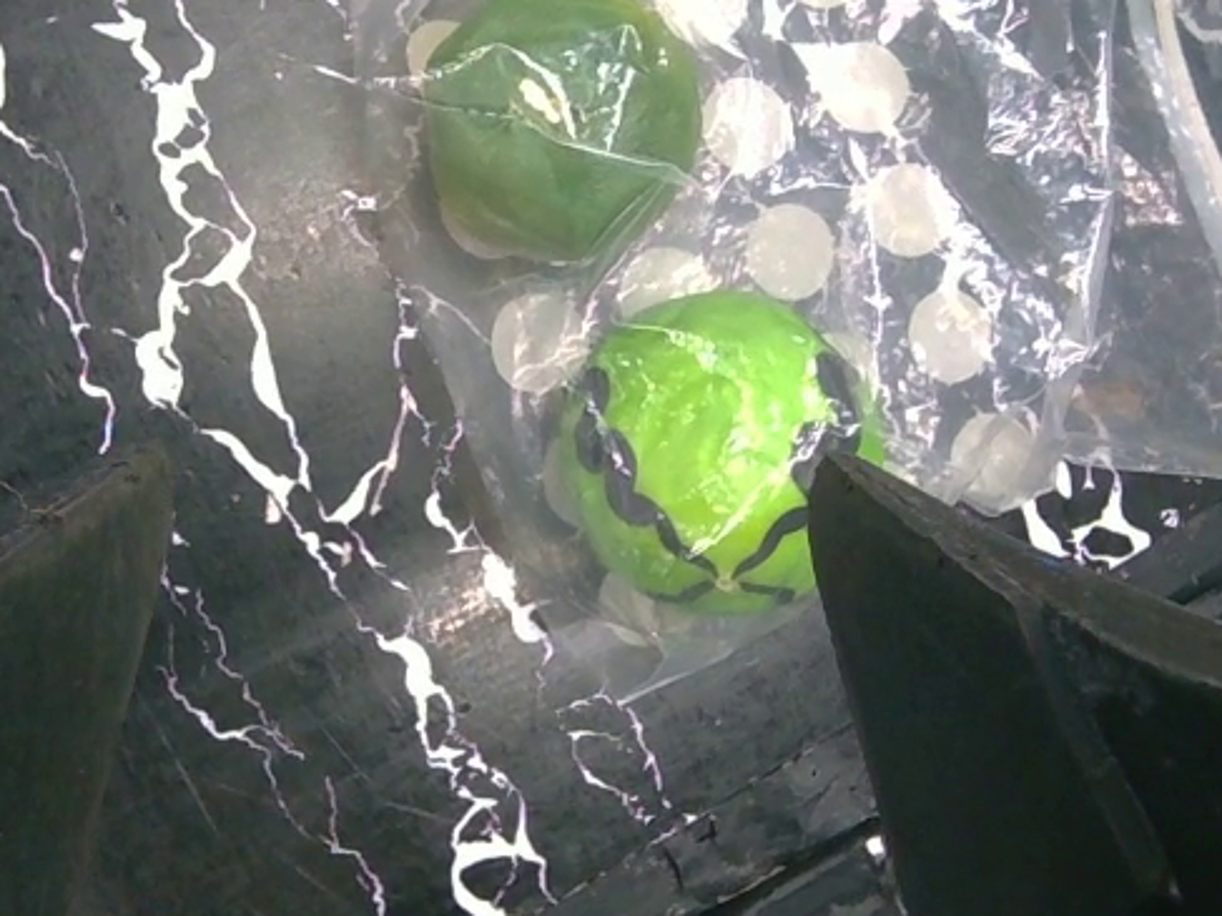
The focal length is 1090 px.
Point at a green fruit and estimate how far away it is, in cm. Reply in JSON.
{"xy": [563, 79], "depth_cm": 25.9}
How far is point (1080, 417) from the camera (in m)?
0.346
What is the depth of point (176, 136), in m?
0.301
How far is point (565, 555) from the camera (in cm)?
31.4
